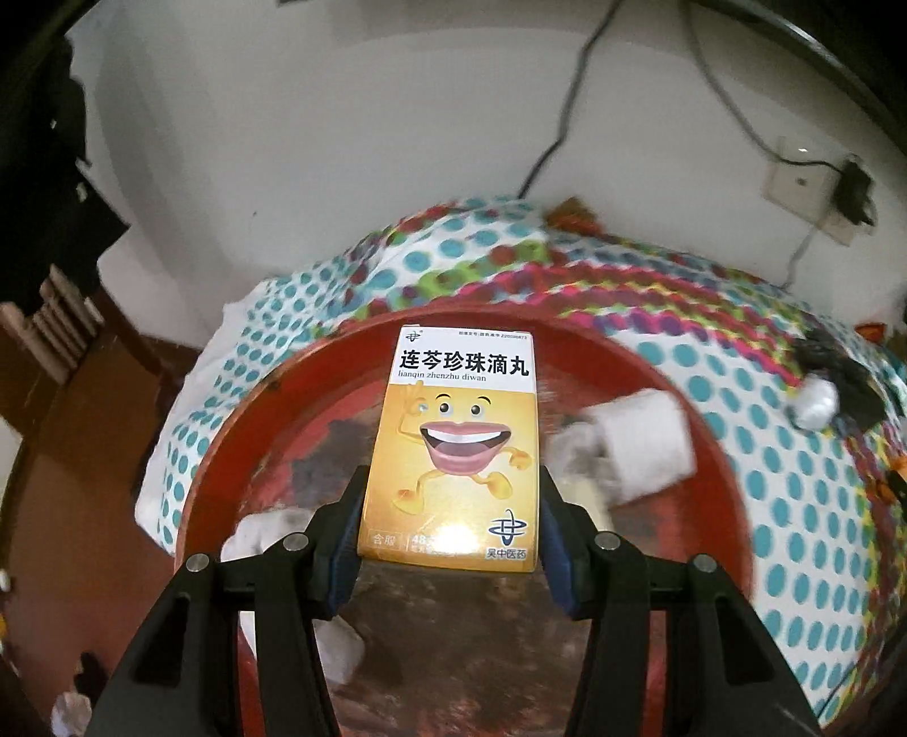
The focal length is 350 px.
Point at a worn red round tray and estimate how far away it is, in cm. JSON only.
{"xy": [411, 608], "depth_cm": 15.9}
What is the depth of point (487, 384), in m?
0.115
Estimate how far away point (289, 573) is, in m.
0.061
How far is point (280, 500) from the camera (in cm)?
19.7
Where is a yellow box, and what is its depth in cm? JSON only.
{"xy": [452, 492], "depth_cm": 9.7}
